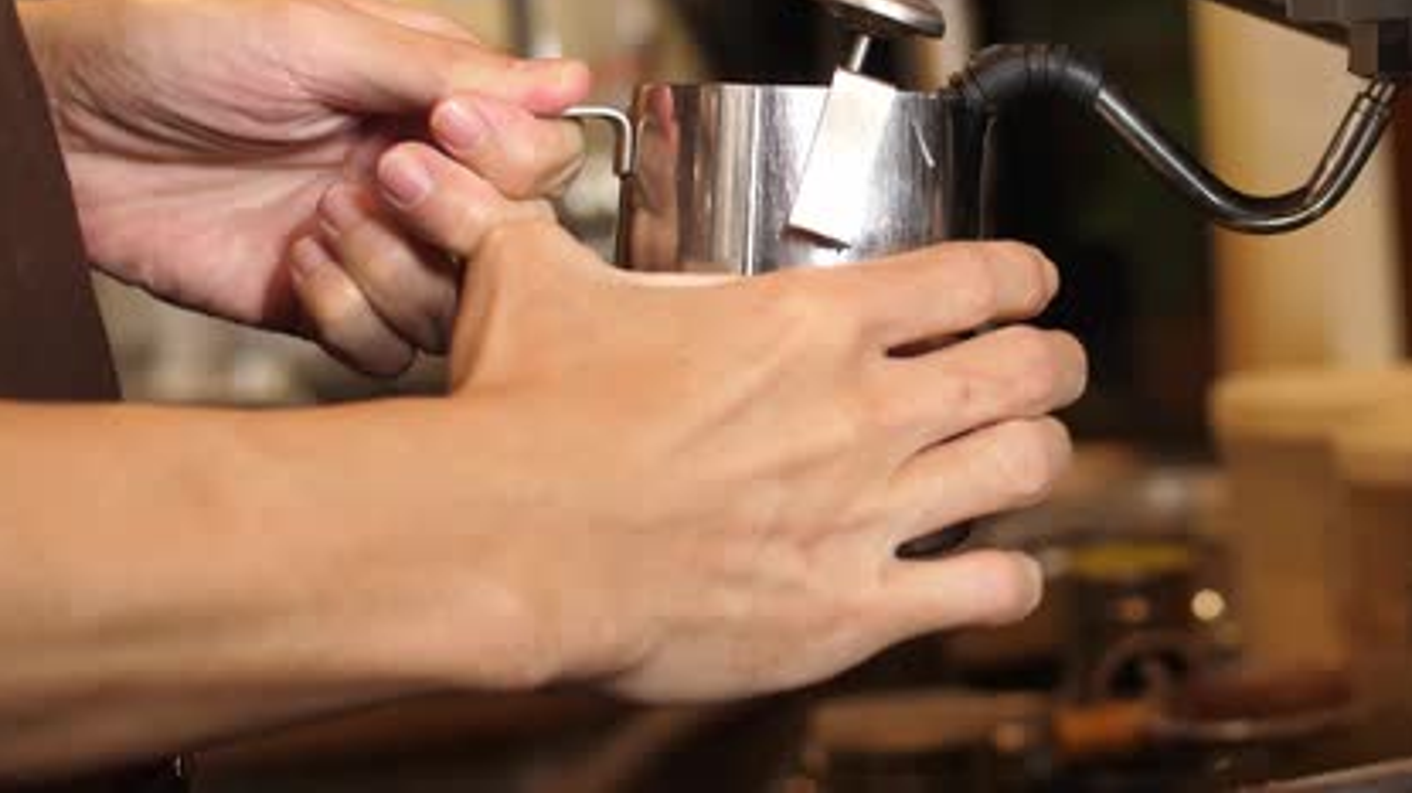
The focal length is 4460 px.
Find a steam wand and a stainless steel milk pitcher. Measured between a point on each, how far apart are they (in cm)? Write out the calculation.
Steam wand: at (1165, 151), depth ≈ 115.0 cm
Stainless steel milk pitcher: at (797, 158), depth ≈ 106.8 cm
Offset across the image ≈ 9.2 cm
Depth offset = 115.0 - 106.8 = 8.2 cm
Distance = √(offset across the image² + depth offset²) = √(9.2² + 8.2²) = 12.3 cm
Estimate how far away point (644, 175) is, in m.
1.085
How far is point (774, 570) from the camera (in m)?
1.022
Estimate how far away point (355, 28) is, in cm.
121.4
